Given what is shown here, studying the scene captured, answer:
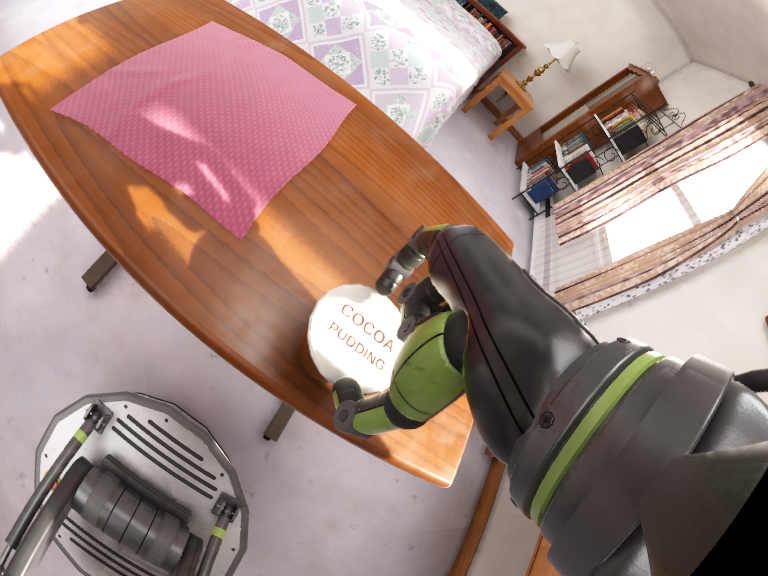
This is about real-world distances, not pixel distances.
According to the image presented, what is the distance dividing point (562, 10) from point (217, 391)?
386.7 centimetres

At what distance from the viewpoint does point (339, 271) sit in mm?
265

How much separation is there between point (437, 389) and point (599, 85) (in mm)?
3608

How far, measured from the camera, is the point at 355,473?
2.998ft

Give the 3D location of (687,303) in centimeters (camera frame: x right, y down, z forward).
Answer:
(130.1, 6.6, 87.8)

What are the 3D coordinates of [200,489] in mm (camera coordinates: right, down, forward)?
(-381, 419, 471)

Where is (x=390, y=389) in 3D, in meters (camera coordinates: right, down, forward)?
(0.003, 0.041, 0.121)

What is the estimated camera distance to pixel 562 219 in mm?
1883

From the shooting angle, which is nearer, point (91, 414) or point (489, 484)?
point (91, 414)

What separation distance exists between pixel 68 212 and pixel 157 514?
37.16 inches

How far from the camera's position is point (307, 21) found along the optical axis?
3.141 feet

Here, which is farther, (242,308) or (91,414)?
(91,414)

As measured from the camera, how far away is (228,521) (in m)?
0.442

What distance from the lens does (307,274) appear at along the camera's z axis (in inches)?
9.72

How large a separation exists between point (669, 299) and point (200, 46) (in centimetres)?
170.6

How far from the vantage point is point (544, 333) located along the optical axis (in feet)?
0.239

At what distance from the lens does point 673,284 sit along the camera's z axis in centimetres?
99.1

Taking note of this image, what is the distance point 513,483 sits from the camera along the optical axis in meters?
0.062

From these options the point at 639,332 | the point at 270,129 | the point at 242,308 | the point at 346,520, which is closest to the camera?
the point at 242,308

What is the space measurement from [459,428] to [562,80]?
11.733ft

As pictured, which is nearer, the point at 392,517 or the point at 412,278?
the point at 412,278

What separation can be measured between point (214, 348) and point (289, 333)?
57 mm

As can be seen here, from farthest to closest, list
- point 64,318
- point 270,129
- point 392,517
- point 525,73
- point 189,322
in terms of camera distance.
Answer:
point 525,73, point 392,517, point 64,318, point 270,129, point 189,322
